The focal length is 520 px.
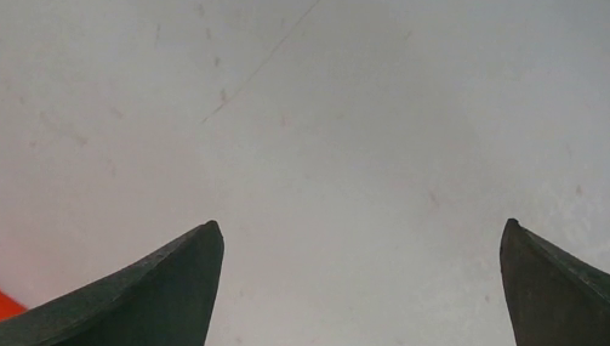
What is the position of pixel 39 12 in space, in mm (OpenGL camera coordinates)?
(-158, 96, -332)

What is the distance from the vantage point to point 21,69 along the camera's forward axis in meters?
0.370

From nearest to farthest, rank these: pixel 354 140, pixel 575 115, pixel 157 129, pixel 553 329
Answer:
pixel 553 329, pixel 575 115, pixel 354 140, pixel 157 129

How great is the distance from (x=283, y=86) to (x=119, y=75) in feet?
0.374

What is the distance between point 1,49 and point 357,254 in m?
0.270

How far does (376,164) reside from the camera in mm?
269

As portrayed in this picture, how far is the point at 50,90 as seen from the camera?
1.201 feet

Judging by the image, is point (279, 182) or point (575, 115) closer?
point (575, 115)

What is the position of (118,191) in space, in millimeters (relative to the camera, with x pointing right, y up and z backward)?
(-131, -13, -389)

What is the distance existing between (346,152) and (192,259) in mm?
155

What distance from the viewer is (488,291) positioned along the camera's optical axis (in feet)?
0.902

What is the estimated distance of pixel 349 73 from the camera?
24.9 centimetres

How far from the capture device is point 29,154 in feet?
1.375

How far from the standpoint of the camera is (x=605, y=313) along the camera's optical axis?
8.3 centimetres

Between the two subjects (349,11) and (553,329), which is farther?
(349,11)

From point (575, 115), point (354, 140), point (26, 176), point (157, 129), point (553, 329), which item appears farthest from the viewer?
point (26, 176)

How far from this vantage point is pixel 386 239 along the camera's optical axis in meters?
0.291

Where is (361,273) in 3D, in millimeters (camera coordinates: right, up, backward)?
(35, -61, -314)

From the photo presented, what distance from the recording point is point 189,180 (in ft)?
1.131

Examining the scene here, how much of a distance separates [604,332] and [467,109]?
158 millimetres

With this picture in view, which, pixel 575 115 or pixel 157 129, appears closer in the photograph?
pixel 575 115

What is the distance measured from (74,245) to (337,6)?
0.334 m

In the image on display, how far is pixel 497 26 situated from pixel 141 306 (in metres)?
0.173
